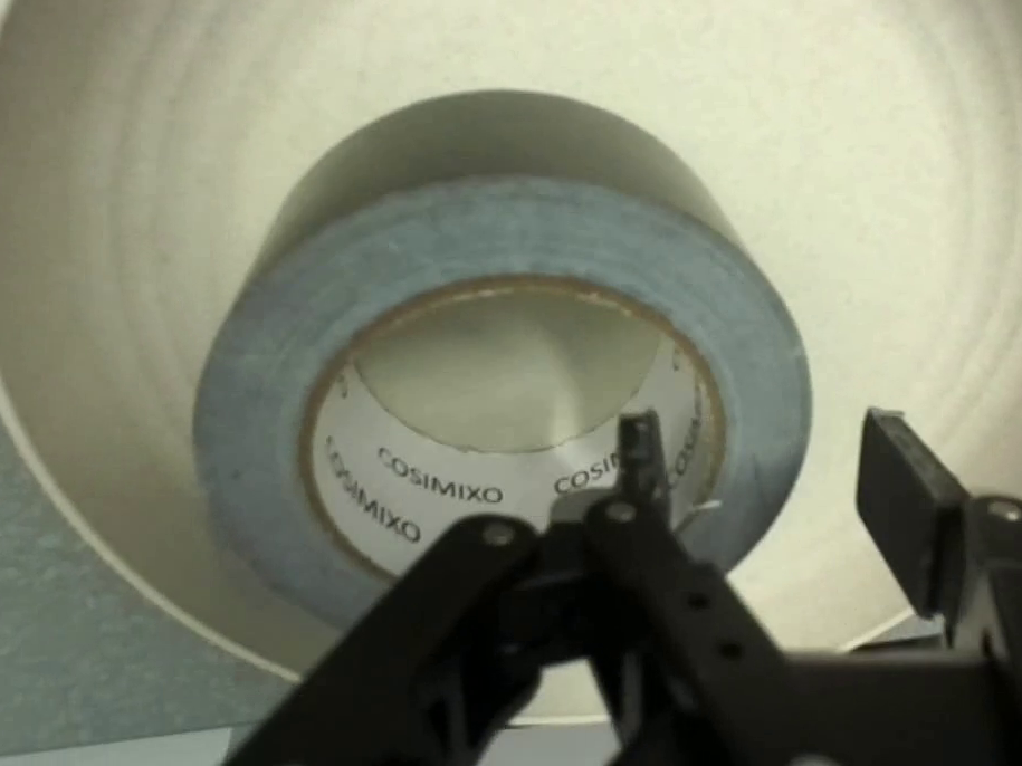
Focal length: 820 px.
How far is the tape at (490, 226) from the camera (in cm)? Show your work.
True size ≈ 9.8 cm
Opposite edges: (198, 391), (782, 303)
Size in the image = √((782 − 198)² + (391 − 303)²) = 591 px
Depth = focal length × true size ÷ size in the image = 820 × 9.8 ÷ 591 = 13.6 cm
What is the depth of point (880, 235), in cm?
20.4
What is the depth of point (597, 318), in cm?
20.9
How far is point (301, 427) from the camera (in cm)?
13.9
